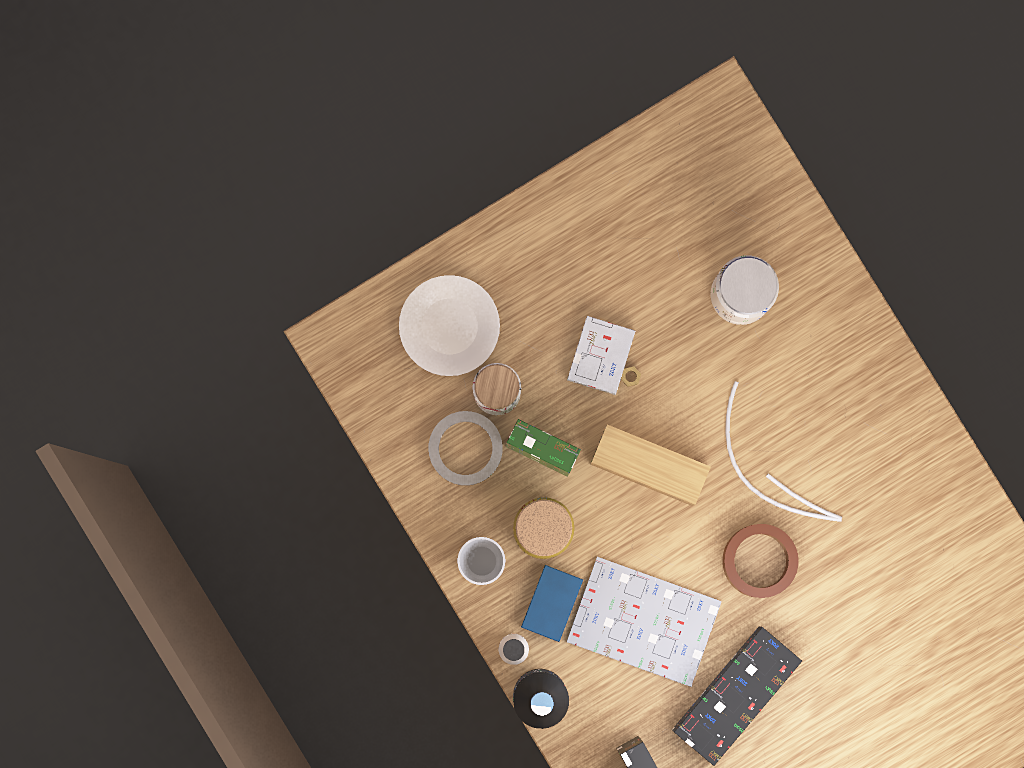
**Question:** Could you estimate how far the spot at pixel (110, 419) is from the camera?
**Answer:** ~17.6 feet

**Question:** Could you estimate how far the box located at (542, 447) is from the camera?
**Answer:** ~14.8 feet

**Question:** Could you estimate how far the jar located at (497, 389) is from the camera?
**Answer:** ~15.0 feet

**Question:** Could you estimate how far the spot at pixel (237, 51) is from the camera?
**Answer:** ~17.7 feet

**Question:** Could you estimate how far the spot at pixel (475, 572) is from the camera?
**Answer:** ~15.3 feet

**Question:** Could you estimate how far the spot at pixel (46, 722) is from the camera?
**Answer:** ~17.5 feet

